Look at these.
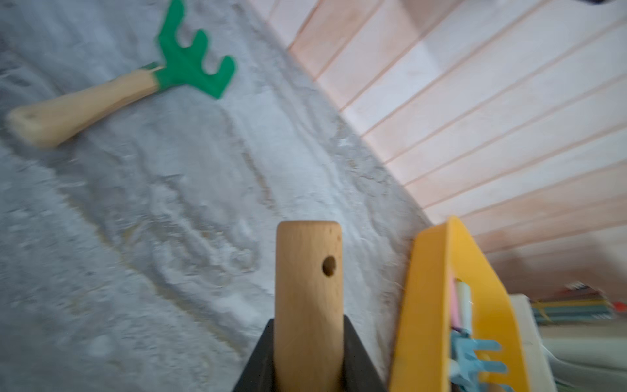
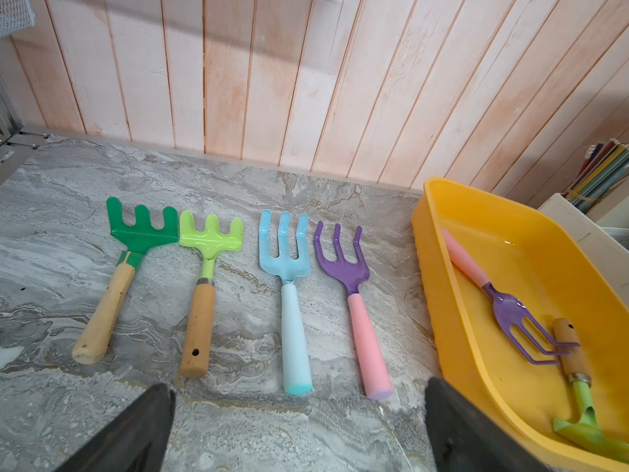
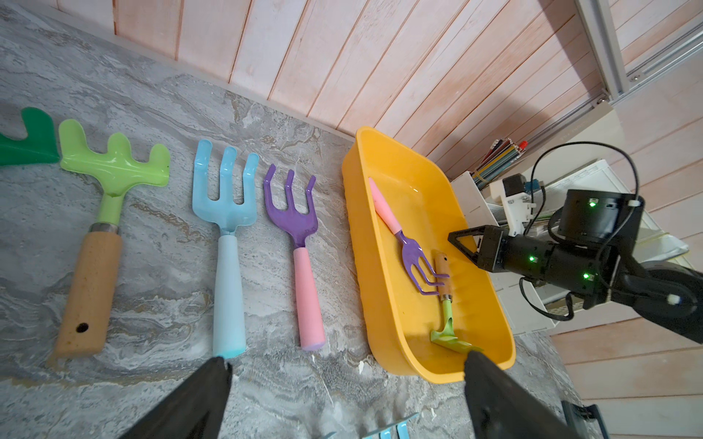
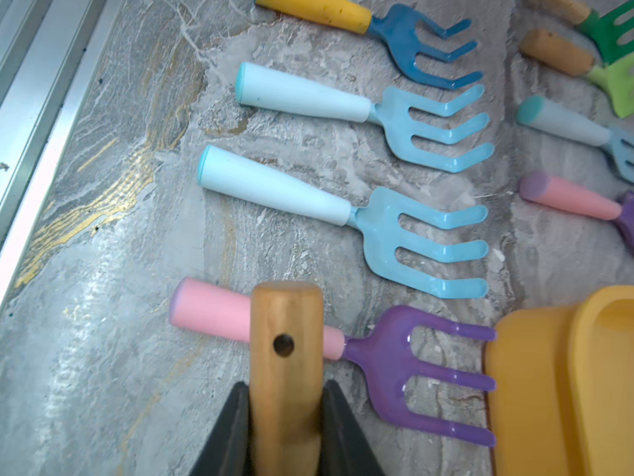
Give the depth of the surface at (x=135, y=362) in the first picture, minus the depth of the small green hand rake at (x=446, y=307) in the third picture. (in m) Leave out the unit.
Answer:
-0.267
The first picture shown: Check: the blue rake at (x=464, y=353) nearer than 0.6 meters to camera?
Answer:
yes
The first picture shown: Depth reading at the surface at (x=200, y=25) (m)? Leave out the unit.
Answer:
0.250
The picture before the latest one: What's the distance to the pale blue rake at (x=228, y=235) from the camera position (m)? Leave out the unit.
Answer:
0.243
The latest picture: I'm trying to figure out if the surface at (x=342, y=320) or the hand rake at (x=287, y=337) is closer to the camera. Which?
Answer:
hand rake at (x=287, y=337)
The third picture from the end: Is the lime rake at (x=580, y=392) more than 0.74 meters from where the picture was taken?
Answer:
no
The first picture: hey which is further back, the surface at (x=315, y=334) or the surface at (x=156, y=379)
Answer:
surface at (x=156, y=379)
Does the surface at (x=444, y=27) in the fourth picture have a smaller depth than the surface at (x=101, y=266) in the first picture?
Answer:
no
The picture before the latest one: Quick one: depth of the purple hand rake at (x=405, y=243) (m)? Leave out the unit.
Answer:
0.407
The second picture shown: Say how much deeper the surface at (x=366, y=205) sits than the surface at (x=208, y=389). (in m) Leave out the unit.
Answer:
0.246
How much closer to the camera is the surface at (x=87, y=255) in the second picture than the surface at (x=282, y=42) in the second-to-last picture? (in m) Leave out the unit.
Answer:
0.103
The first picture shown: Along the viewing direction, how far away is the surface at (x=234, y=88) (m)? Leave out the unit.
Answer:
0.250
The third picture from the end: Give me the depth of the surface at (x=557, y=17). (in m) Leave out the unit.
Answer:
0.422
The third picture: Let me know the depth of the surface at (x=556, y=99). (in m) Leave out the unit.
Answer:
0.595
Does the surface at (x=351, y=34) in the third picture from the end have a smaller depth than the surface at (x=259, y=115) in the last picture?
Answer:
no
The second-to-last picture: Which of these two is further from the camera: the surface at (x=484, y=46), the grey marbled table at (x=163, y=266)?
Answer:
surface at (x=484, y=46)
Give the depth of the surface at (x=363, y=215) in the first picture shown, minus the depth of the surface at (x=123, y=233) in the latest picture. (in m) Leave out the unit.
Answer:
0.164
